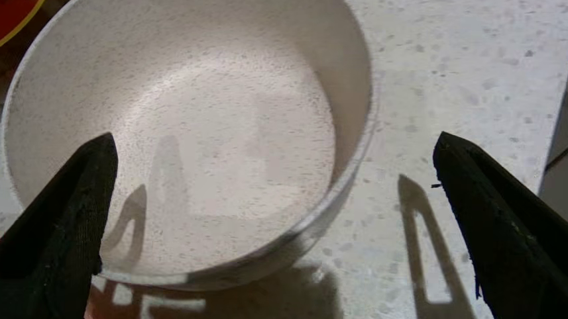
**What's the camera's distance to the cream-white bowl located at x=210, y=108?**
188 mm

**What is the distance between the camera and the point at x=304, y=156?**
174 mm

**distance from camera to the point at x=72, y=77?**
164 mm

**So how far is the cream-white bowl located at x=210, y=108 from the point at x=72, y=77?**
58 mm

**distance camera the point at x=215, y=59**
194 mm

